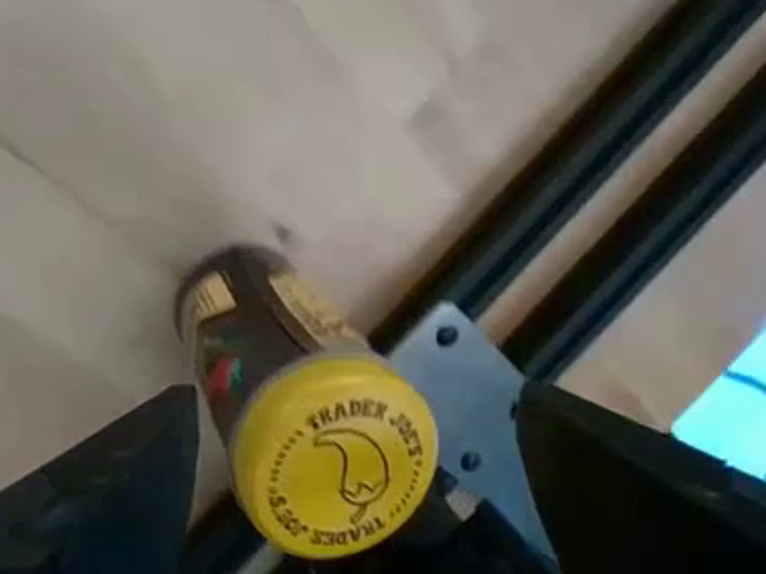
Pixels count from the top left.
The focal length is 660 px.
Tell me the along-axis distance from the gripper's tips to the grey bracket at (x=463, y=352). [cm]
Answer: 14
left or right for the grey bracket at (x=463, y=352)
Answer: right
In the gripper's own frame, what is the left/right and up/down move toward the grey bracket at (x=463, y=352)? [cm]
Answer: right: 6 and down: 5
